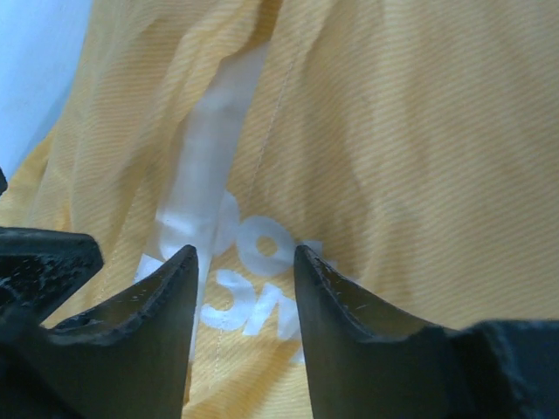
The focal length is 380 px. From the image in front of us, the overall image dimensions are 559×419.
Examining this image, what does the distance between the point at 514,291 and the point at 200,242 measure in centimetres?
11.8

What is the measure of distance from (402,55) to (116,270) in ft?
0.47

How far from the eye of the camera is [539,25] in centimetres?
13.1

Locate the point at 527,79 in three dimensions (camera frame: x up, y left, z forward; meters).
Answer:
(0.044, -0.083, 0.133)

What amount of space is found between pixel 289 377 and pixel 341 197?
0.08 m

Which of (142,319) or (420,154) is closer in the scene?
(142,319)

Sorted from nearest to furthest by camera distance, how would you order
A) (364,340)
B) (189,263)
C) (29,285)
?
(364,340) < (29,285) < (189,263)

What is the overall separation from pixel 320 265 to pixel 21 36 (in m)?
0.30

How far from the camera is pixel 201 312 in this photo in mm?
152

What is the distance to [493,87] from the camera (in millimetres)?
132

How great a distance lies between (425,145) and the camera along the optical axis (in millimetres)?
131

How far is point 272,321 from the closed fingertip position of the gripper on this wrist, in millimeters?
29

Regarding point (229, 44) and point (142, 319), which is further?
point (229, 44)

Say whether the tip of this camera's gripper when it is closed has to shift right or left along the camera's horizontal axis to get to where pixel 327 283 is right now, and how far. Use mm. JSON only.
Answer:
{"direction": "right", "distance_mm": 26}

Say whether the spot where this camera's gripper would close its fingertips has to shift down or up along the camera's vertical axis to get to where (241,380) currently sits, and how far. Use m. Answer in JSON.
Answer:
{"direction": "down", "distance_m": 0.053}

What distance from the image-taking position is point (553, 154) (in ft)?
0.44

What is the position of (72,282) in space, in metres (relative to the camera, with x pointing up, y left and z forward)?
(-0.021, 0.060, 0.104)

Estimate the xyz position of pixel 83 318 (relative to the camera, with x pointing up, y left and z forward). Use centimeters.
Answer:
(-2.4, 4.2, 7.8)

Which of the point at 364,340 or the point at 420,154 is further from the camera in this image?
the point at 420,154

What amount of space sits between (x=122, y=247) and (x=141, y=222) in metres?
0.01

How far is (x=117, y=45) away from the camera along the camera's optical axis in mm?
163

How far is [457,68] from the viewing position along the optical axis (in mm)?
132

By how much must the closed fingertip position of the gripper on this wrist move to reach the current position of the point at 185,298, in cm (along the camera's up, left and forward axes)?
(-1.0, 1.6, -3.0)

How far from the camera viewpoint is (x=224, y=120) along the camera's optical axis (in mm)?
153

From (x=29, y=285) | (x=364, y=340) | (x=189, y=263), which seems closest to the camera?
(x=364, y=340)

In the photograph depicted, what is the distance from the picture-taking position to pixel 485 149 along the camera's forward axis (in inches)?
5.22

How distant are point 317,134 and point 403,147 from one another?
30 millimetres
